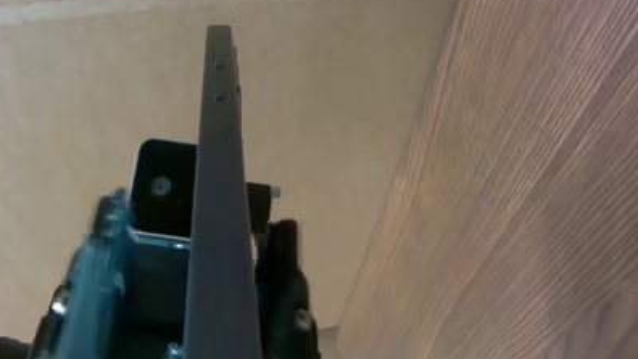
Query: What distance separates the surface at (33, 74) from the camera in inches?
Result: around 16.0 inches
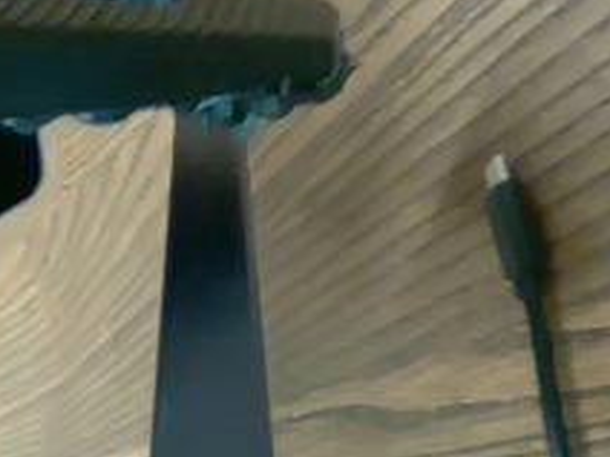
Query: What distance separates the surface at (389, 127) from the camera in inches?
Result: around 9.9 inches
